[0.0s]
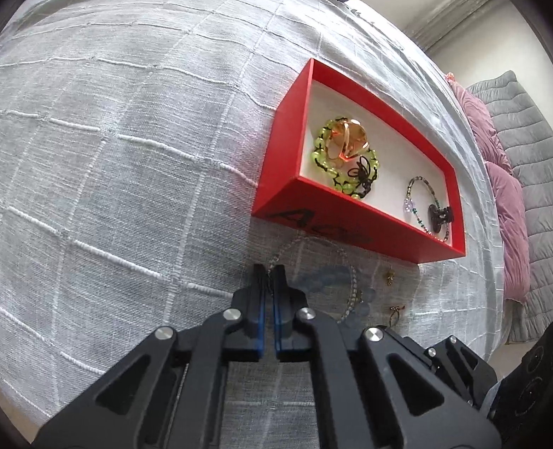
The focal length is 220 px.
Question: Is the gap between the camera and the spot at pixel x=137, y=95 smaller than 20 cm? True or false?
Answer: True.

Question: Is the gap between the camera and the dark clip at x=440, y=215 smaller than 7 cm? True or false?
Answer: False.

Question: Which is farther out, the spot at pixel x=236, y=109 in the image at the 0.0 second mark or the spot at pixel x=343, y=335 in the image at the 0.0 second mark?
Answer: The spot at pixel x=236, y=109 in the image at the 0.0 second mark.

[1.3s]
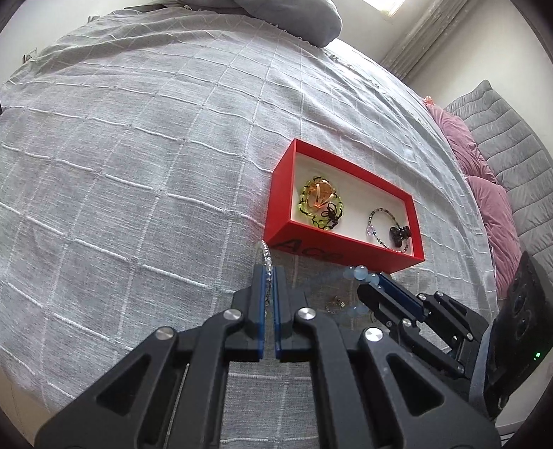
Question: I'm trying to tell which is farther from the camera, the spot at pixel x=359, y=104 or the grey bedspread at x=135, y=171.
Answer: The spot at pixel x=359, y=104.

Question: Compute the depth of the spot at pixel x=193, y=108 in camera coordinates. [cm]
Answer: 23.5 cm.

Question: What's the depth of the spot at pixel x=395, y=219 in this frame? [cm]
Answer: 23.6 cm.

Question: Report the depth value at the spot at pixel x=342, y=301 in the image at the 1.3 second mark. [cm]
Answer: 21.1 cm.

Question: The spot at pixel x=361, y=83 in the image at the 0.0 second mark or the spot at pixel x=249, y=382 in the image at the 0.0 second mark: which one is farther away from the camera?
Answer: The spot at pixel x=361, y=83 in the image at the 0.0 second mark.

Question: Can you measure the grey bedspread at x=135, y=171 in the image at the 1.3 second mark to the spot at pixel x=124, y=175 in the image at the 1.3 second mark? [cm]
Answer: 1.3 cm.

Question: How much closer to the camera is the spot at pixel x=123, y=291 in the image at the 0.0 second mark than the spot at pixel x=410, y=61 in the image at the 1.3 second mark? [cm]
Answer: 147.2 cm.

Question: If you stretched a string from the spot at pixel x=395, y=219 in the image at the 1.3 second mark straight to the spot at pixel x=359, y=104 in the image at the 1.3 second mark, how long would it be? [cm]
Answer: 34.6 cm.

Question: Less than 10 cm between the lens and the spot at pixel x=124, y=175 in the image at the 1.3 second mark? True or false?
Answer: False.

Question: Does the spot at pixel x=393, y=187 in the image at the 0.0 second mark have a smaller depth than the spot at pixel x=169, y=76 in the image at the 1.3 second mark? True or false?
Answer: True.

